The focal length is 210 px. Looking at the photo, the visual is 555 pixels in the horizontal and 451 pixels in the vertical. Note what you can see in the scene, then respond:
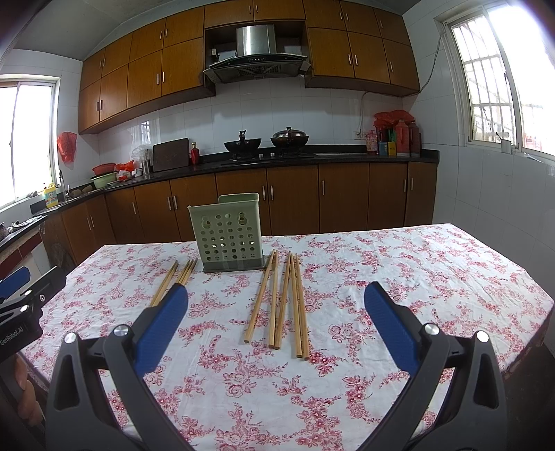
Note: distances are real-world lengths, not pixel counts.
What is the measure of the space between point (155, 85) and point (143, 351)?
206.5 cm

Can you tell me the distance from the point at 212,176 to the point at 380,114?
1.730 m

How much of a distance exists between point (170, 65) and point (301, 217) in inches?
69.33

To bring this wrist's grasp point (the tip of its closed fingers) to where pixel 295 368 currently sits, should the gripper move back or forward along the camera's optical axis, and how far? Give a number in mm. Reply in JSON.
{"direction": "forward", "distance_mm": 73}

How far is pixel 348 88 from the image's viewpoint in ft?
5.576

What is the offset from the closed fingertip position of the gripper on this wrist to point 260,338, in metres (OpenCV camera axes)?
(-0.022, 0.110, 0.121)

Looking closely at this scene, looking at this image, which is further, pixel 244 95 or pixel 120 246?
pixel 244 95

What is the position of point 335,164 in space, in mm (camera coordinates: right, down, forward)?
(427, -444, 1463)

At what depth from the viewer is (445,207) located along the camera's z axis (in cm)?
143.3

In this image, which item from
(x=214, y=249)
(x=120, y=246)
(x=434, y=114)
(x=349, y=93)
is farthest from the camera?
(x=349, y=93)

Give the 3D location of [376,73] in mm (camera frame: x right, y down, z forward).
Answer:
(882, -1346, 1363)

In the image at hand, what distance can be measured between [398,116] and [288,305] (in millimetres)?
2134

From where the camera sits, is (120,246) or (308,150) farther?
(308,150)

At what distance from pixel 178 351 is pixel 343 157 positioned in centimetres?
157.7

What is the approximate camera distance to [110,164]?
5.546 ft

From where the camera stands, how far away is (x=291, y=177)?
1.488 meters

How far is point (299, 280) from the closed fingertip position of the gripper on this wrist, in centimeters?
24.5

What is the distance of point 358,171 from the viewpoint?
1.480 m

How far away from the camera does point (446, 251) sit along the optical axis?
395 mm

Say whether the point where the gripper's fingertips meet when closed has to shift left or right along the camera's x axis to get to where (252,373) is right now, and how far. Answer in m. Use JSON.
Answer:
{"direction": "left", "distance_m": 0.028}

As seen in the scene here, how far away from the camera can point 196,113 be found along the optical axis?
1.783 metres

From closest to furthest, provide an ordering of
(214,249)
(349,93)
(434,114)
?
1. (214,249)
2. (434,114)
3. (349,93)

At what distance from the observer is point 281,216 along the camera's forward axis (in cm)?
158.8

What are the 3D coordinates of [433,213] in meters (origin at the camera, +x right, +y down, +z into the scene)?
(1.474, -0.122, 1.614)

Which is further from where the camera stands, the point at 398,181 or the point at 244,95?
the point at 244,95

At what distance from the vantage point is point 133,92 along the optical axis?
1.327m

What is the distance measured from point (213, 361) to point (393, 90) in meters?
2.362
